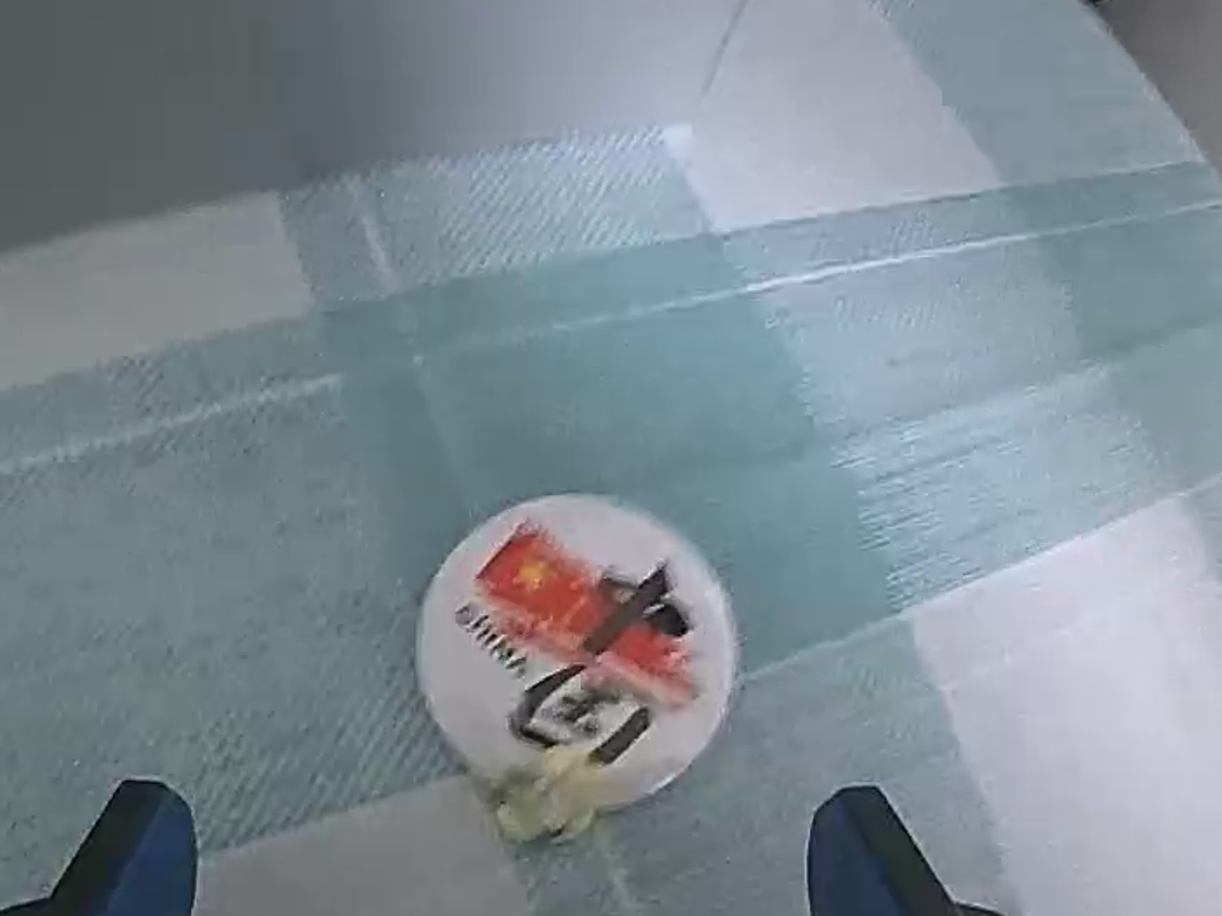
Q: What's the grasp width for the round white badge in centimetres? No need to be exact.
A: 4
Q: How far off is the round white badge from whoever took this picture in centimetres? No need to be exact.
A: 14
